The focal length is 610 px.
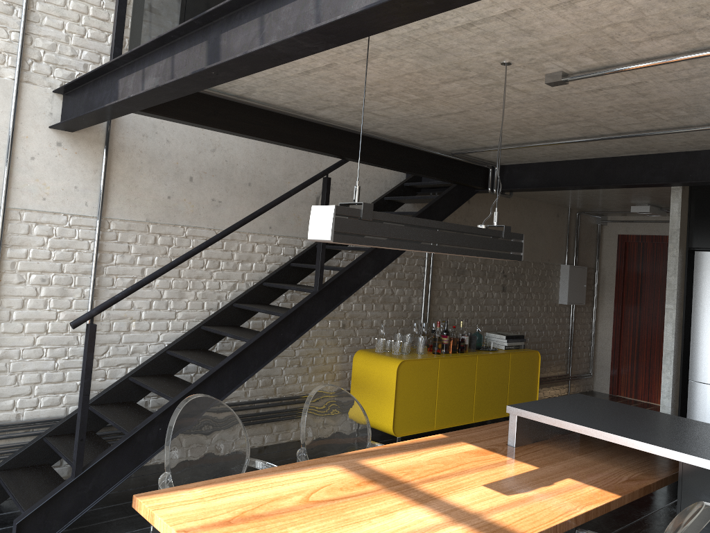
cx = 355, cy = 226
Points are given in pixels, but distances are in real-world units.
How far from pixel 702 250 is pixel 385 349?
283 centimetres

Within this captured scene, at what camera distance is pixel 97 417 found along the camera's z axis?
3.91 m

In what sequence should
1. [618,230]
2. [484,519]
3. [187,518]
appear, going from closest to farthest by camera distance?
[187,518] < [484,519] < [618,230]

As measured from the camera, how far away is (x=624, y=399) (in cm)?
822

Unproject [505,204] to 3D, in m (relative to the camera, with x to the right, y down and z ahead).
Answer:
(1.76, -0.26, 7.20)

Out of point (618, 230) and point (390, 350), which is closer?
point (390, 350)

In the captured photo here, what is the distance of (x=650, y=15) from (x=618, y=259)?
7116mm

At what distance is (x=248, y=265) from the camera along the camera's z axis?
193 inches

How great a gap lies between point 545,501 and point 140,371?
2.80 m

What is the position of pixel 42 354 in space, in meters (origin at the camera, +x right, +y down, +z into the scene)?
(-1.98, 0.81, 3.90)

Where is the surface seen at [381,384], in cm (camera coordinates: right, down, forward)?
(23, 134, 520)

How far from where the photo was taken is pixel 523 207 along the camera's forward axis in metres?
7.45

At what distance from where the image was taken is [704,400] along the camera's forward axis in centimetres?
494

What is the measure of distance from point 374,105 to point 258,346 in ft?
5.46

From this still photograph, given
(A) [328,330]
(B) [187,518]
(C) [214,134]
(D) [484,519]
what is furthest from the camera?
(A) [328,330]

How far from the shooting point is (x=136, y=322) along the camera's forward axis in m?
4.30

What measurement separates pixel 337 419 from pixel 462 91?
1.76m

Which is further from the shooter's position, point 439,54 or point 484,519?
point 439,54

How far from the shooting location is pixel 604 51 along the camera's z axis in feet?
8.02

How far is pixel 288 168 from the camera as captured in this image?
5135 millimetres

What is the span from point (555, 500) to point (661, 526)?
2300 millimetres

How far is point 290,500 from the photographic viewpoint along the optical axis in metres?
2.11

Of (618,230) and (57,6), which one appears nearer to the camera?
(57,6)
